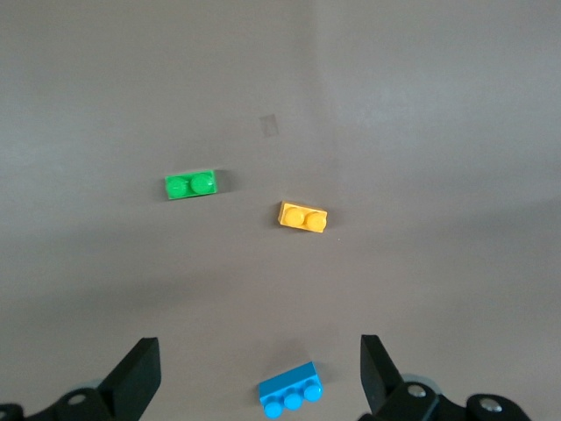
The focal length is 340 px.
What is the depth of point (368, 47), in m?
0.493
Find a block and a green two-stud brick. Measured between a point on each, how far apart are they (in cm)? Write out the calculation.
Block: pixel (285, 390), depth ≈ 50.4 cm
Green two-stud brick: pixel (191, 184), depth ≈ 44.0 cm
Gap in the image plane ≈ 32.5 cm
Depth gap = 50.4 - 44.0 = 6.4 cm
Distance = sqrt(gap in the image plane^2 + depth gap^2) = sqrt(32.5^2 + 6.4^2) = 33.1 cm
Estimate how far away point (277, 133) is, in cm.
49.5
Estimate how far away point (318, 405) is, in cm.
55.8
